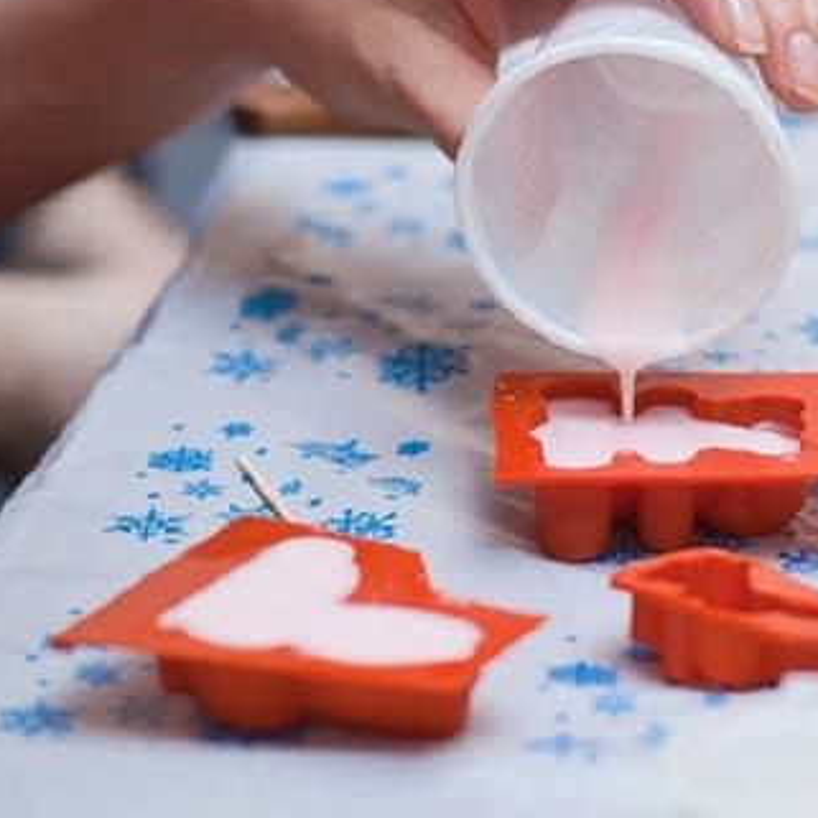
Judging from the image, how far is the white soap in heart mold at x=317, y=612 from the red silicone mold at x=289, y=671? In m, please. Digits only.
0.025
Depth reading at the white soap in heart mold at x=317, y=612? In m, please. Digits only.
0.663
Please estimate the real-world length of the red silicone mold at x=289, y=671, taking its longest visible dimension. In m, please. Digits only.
0.085
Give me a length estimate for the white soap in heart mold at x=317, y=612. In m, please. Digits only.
0.058
